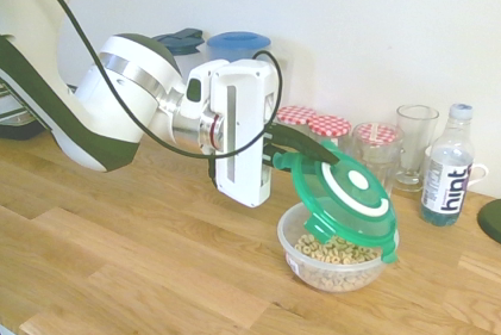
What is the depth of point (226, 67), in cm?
55.9
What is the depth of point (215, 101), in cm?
58.8
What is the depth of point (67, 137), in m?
0.514
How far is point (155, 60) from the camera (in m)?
0.566
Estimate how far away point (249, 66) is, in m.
0.554
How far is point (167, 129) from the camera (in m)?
0.630
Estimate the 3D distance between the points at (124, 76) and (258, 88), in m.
0.161
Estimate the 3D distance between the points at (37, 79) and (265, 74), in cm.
24.6
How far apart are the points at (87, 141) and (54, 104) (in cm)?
6.8
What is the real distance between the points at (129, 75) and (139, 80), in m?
0.013
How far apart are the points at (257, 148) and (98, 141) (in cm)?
19.3
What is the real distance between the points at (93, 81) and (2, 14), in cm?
17.2
